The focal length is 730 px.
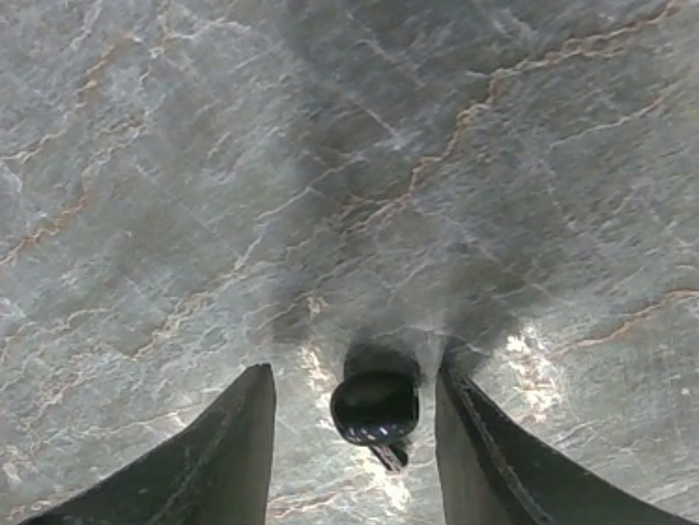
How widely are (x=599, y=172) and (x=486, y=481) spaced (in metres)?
0.054

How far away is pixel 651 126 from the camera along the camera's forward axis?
4.23 inches

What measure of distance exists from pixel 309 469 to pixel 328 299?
0.188 feet

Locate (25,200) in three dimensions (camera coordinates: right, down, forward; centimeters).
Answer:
(-6.4, -1.2, 14.6)

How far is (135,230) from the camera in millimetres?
144

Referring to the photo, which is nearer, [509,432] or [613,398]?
[509,432]

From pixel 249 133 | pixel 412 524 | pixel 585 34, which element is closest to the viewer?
pixel 585 34

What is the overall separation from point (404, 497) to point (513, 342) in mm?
60

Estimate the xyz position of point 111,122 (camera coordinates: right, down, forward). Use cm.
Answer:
(-4.2, -2.5, 12.9)

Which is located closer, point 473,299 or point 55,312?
point 473,299

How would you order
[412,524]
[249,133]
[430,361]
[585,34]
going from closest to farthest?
[585,34]
[249,133]
[430,361]
[412,524]

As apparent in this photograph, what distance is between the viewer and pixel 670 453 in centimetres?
14.9

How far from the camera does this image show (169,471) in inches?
3.56

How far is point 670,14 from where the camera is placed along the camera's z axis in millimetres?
98

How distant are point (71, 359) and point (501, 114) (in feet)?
0.386

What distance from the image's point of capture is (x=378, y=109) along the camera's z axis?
116mm

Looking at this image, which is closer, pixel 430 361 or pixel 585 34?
pixel 585 34

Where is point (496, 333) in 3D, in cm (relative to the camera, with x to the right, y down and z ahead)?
(2.8, 1.4, 13.9)

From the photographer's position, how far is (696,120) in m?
0.106

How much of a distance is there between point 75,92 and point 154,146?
0.052ft

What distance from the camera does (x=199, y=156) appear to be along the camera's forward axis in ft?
0.425

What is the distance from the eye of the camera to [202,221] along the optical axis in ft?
0.454

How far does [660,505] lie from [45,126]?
0.489ft
